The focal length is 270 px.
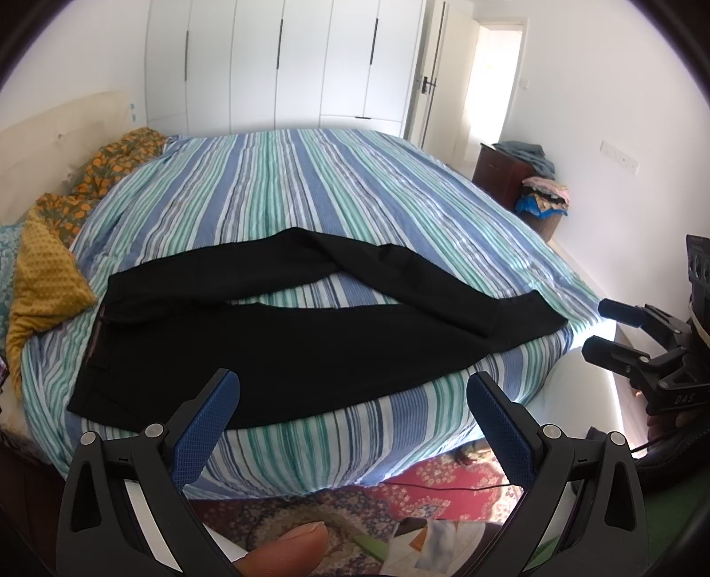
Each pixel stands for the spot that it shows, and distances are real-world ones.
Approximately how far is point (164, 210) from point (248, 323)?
1.707 ft

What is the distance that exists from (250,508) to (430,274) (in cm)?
71.0

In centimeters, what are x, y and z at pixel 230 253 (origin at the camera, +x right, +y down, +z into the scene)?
(-24.2, -8.2, 51.7)

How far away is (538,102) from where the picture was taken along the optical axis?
1.269m

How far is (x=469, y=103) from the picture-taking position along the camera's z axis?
1968 millimetres

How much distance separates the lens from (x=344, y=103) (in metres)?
1.877

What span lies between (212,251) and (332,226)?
0.911 ft

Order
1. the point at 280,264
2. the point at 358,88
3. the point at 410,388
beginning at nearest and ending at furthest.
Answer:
the point at 410,388, the point at 280,264, the point at 358,88

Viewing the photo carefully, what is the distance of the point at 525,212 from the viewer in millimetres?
1583

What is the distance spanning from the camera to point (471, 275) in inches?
21.63

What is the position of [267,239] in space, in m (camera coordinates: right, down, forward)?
(-0.176, -0.116, 0.559)

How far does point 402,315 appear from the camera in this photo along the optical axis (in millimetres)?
437

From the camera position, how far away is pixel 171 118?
1315 millimetres

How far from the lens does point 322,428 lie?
0.292 meters

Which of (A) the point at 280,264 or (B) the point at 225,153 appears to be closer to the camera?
(A) the point at 280,264

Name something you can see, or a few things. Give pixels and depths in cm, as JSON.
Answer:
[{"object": "striped bed", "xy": [311, 187], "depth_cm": 78.6}]

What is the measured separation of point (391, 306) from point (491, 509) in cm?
70.4

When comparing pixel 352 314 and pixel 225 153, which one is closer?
pixel 352 314
